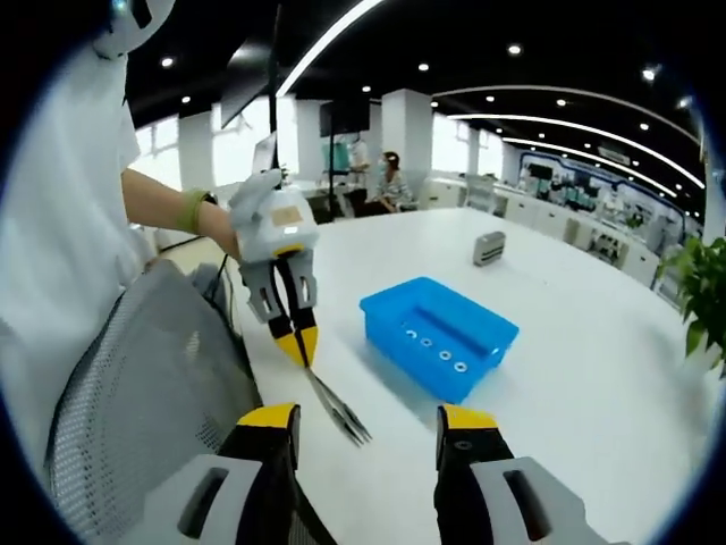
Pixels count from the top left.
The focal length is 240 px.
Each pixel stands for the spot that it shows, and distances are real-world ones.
**Question:** Please determine how far apart the spot at pixel <176, 340> and the spot at pixel <495, 108> are.
**Answer:** 5500 mm

**Question:** Need depth of the spot at pixel <258, 232> from the camera.
**Answer:** 181 mm

**Question:** Work out which of the spot at pixel <373, 313> and the spot at pixel <473, 143> is closer to the camera.
**Answer:** the spot at pixel <373, 313>

**Question:** For this photo, is the spot at pixel <495, 108> or the spot at pixel <550, 226> closer to the camera?
**Answer:** the spot at pixel <550, 226>

**Question:** Which is closest to the camera between the spot at pixel <546, 292> and the spot at pixel <176, 340>?
**Answer:** the spot at pixel <176, 340>

